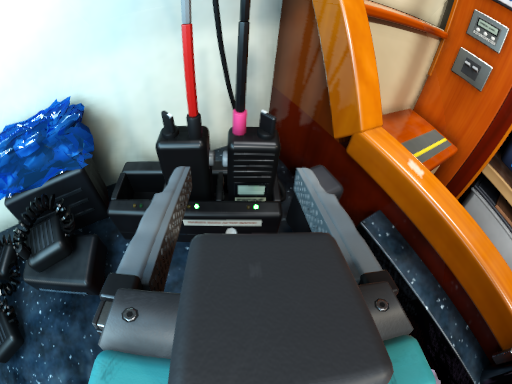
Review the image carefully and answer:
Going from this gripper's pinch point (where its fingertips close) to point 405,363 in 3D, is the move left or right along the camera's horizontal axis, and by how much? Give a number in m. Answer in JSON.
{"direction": "right", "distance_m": 0.043}

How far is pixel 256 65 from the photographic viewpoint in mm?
332

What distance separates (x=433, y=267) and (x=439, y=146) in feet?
1.721

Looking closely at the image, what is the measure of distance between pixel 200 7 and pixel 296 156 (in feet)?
0.852

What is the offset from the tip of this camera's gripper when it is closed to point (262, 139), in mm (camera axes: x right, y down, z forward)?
(14, -38, 53)

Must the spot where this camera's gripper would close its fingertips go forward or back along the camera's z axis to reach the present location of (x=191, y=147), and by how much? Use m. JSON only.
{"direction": "forward", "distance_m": 0.046}

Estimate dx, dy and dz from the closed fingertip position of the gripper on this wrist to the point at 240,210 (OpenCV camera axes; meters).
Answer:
(-0.008, 0.029, 0.091)

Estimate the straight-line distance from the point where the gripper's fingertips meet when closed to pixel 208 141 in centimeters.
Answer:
8.2

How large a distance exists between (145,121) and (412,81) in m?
0.702

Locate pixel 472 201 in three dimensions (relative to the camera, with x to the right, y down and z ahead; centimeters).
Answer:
(72.5, 3.2, 60.4)

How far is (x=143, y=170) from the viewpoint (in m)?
0.286

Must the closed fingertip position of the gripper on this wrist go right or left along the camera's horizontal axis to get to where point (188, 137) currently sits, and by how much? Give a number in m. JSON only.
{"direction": "left", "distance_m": 0.053}

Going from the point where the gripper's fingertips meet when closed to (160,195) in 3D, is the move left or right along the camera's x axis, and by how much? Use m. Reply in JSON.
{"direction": "left", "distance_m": 0.042}

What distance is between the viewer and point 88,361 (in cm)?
18.6

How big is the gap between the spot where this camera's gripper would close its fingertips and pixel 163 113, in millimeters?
101

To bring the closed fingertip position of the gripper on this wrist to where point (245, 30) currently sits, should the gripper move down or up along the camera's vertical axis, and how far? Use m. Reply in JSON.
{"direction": "up", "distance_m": 0.105}

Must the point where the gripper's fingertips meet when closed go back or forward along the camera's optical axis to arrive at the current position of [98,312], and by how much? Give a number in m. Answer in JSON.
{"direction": "back", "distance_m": 0.110}

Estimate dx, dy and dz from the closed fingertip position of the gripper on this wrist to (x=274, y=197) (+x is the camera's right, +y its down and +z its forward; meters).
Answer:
(0.029, 0.016, 0.106)

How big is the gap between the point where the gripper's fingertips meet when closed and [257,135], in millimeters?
71

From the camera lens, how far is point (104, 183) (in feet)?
1.070
